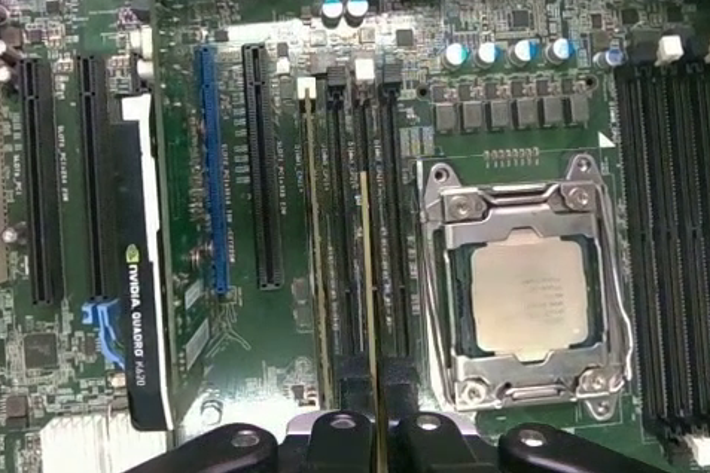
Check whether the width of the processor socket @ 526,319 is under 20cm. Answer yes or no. Yes.
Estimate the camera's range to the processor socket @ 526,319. Roughly 21.9cm from the viewpoint.
